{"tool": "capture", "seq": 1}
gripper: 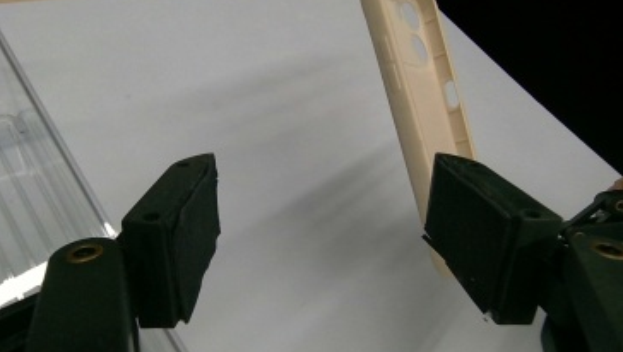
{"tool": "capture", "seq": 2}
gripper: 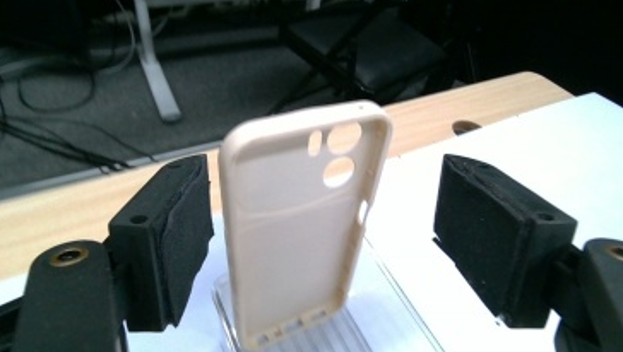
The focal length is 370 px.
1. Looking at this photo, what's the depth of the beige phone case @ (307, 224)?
The depth is 19.9 cm.
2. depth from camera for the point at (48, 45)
Approximately 136.3 cm.
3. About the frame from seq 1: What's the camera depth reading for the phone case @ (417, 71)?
Roughly 22.5 cm from the viewpoint.
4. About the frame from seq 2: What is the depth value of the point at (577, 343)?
Around 6.6 cm.
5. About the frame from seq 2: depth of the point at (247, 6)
The depth is 204.3 cm.
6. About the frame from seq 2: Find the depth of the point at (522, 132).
Looks like 47.1 cm.
